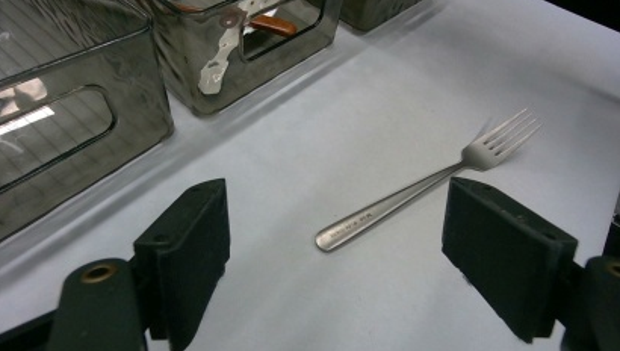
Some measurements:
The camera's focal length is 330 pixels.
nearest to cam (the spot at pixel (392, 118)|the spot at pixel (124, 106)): the spot at pixel (124, 106)
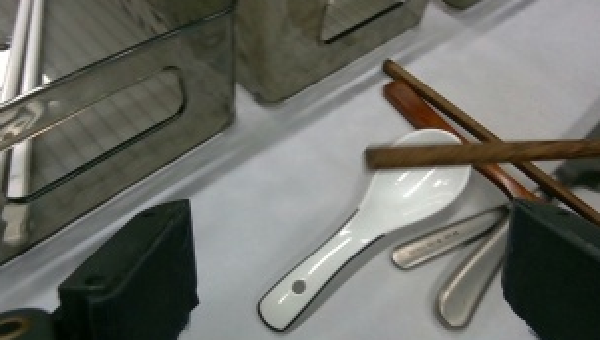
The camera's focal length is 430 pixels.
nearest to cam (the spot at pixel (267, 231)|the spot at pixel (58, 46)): the spot at pixel (267, 231)
